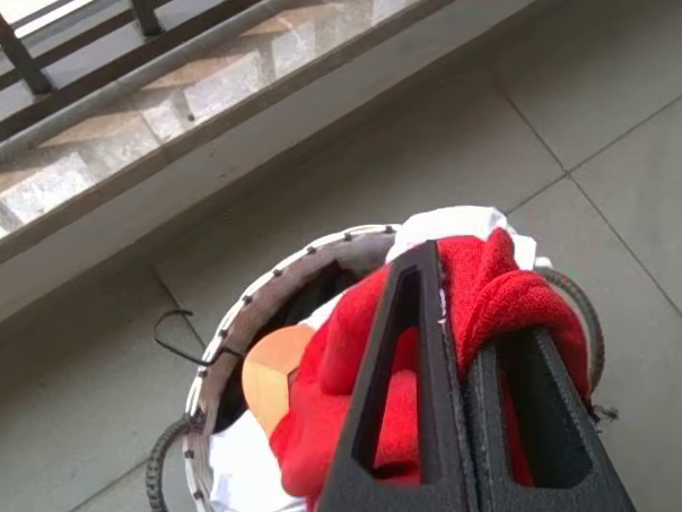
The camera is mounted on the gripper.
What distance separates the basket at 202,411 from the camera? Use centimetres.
71.8 cm.
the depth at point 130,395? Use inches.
41.6 in.
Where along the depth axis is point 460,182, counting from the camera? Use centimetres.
114.8 cm.
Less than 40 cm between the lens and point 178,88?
Nope.
